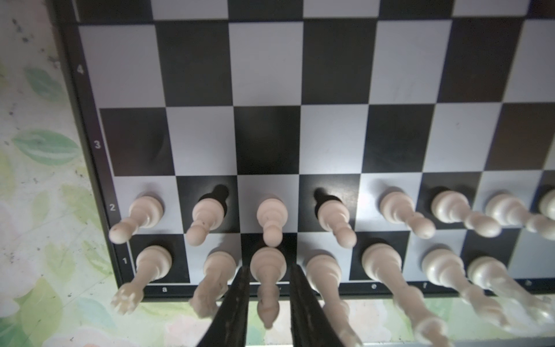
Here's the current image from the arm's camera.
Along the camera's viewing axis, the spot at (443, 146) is 10 cm out.
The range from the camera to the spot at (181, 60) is 9 cm.
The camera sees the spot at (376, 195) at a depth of 10 cm.
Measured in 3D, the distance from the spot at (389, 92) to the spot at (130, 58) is 12 cm.
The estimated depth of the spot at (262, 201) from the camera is 10 cm.
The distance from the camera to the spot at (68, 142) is 11 cm.
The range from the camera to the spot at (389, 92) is 9 cm.
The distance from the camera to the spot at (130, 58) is 9 cm.
